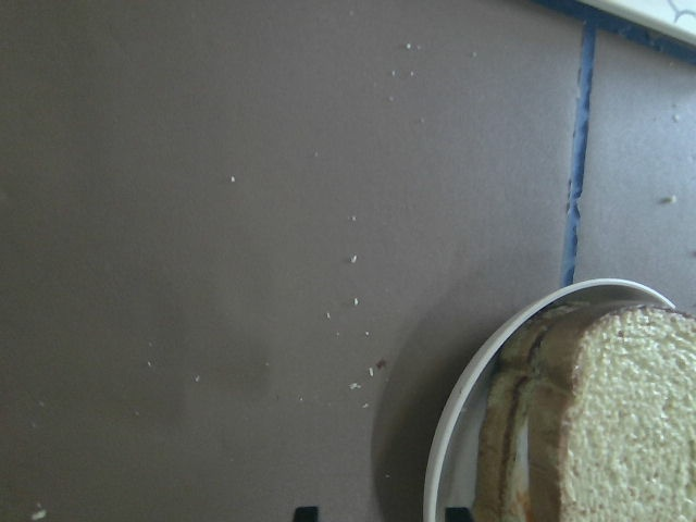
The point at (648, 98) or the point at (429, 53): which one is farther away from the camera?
The point at (648, 98).
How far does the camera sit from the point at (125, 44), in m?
Around 0.175 meters.
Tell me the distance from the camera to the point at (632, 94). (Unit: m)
Around 0.271 meters.
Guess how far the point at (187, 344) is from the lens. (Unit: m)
Around 0.188 meters.
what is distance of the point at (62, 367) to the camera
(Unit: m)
Around 0.173 meters.
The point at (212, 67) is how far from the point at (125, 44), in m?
Around 0.030 meters.
